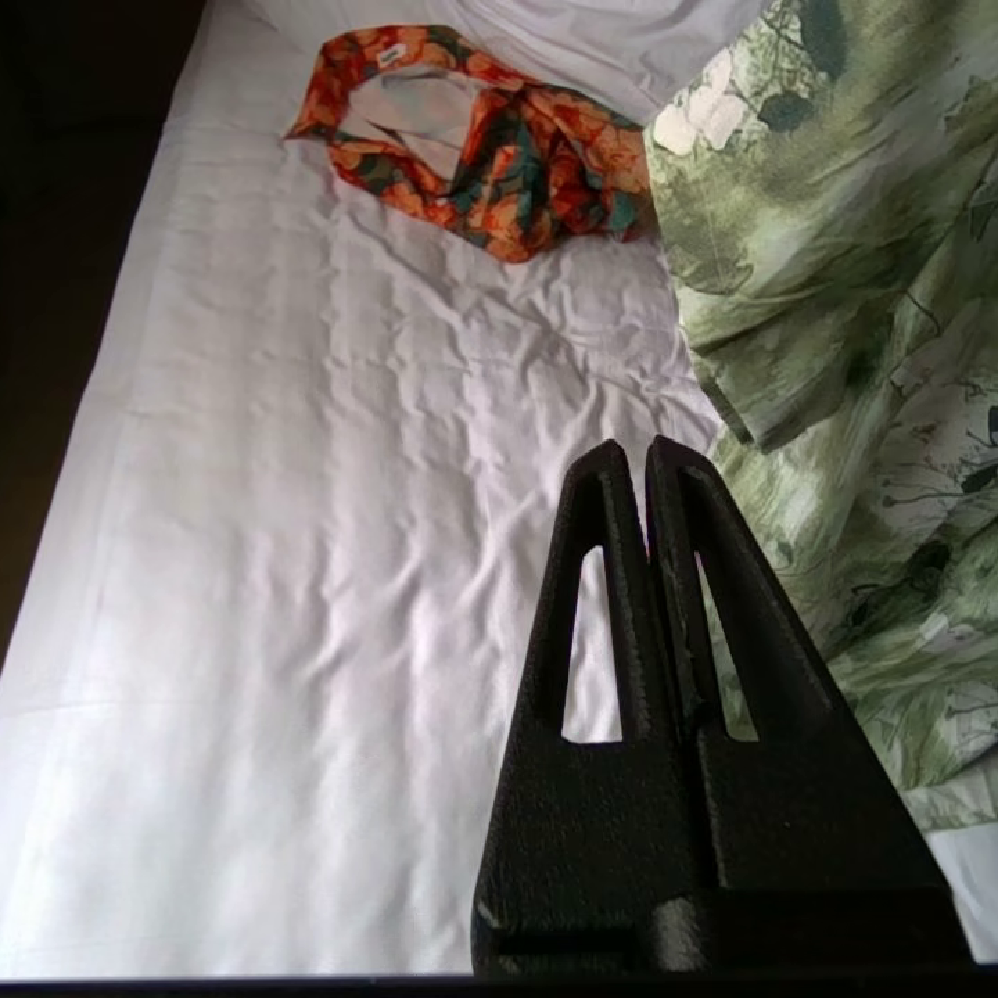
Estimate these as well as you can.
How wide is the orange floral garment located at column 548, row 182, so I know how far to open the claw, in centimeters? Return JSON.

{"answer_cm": 20.2}

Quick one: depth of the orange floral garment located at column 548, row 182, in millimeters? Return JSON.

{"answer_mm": 998}

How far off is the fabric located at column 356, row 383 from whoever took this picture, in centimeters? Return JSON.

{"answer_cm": 87.5}

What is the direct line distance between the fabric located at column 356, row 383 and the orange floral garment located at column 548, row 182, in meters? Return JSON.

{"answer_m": 0.331}

